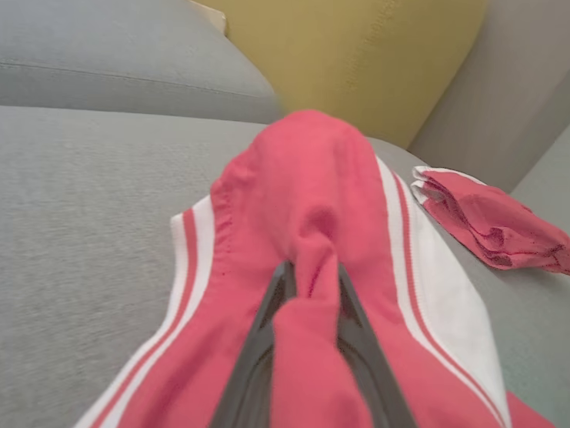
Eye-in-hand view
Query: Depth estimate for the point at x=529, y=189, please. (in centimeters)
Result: 88.5 cm
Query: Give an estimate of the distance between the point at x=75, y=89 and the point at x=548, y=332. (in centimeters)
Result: 58.2 cm
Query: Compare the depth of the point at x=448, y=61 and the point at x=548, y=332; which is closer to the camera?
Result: the point at x=548, y=332
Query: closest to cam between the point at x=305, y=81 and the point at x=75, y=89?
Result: the point at x=75, y=89
